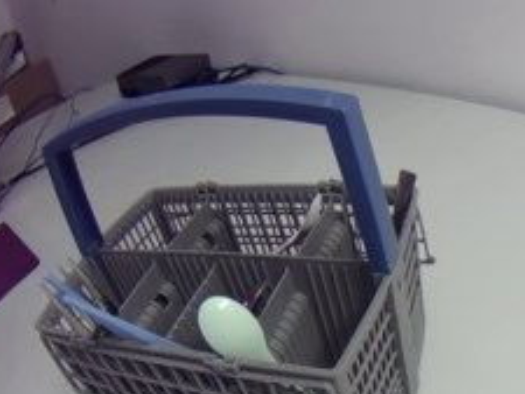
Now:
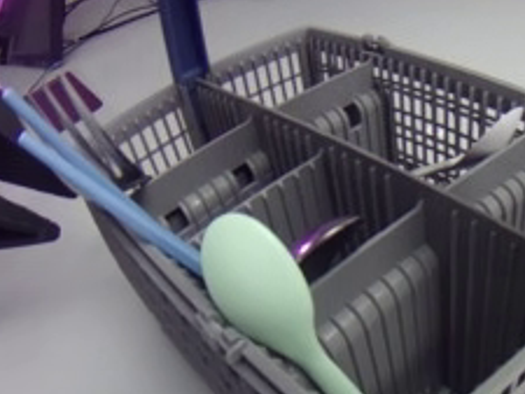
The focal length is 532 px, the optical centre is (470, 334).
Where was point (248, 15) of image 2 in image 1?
[158, 151]
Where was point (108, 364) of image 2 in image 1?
out of view
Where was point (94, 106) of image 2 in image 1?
[33, 263]
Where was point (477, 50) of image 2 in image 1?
hidden
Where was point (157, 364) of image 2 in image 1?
out of view
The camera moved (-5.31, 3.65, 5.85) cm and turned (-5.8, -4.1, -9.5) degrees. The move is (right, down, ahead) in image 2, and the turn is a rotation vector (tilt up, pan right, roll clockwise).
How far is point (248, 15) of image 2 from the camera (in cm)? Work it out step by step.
Match in image 1: (158, 151)
Lens distortion: too large to triangulate
Depth by eye ≈ 60.1 cm
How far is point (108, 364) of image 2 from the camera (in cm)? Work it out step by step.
Match in image 1: out of view, so can't triangulate
Depth by eye ≈ 25.1 cm
